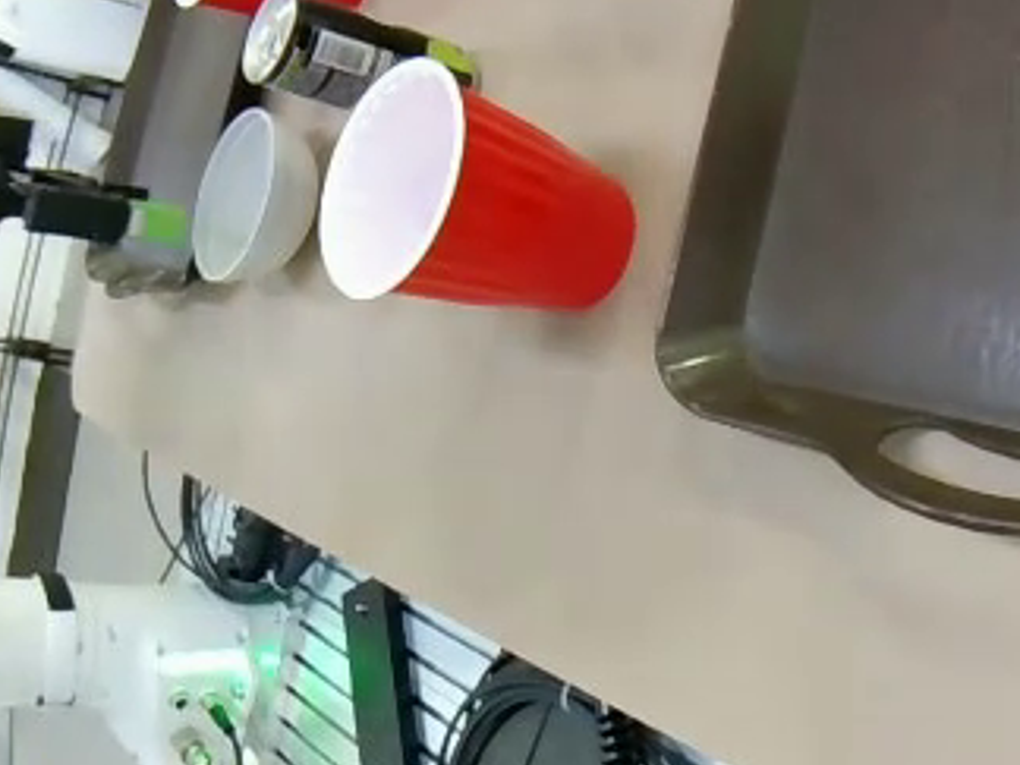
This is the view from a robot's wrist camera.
### The red cup seen at (x=458, y=203) — how long is it?
1) 0.13 m
2) 0.60 m
3) 0.06 m
4) 0.28 m
1)

### When you look at this picture and think about how far things are from the camera, which would you say is nearer, the dark can or the bowl seen at (x=262, y=181)?
1) the bowl
2) the dark can
2)

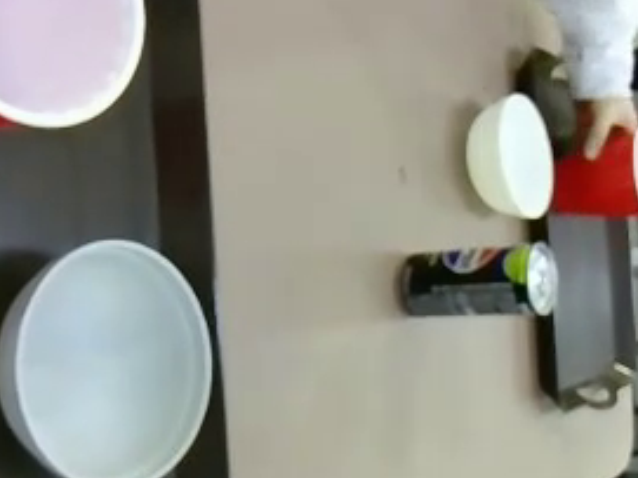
### When you look at this picture and think about how far things are from the camera, which would you say is nearer, the dark can or the bowl seen at (x=104, y=347)?
1) the dark can
2) the bowl
2)

